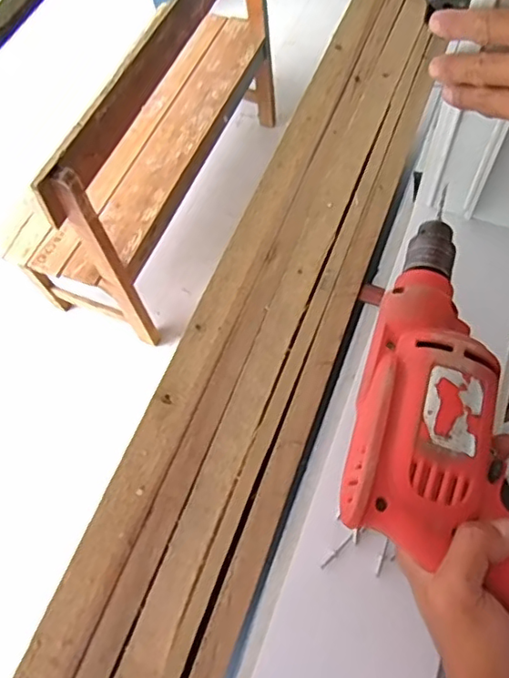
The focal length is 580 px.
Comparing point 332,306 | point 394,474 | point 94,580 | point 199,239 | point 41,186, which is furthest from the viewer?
point 199,239

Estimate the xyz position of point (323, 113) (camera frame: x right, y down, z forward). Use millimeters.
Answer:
(75, -243, 607)

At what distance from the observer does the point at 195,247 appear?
1.899m

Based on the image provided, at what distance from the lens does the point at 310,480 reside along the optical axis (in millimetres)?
452

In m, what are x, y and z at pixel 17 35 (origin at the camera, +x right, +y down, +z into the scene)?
(-0.973, -1.248, 2.349)

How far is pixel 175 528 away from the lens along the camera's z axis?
0.439 metres

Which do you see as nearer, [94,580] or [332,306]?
[94,580]

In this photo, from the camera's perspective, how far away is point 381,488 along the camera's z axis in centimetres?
31.0

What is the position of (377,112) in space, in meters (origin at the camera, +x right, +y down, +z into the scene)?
(0.129, -0.238, 0.589)

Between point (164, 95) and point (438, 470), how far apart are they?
5.248 ft

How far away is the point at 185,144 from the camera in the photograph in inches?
62.90

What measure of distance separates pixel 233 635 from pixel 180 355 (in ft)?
0.707

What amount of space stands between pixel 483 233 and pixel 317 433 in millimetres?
218

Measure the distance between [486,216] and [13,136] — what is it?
2.434m

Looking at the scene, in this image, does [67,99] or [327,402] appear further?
[67,99]

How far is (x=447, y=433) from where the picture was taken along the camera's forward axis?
312 mm

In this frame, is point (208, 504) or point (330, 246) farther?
point (330, 246)

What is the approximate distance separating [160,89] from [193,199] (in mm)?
377

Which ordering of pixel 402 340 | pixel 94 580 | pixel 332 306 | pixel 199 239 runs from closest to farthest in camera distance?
pixel 402 340, pixel 94 580, pixel 332 306, pixel 199 239

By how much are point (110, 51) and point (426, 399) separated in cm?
255.4

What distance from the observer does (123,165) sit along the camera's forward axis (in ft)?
5.294

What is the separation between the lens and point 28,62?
238.5cm

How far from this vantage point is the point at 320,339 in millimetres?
476
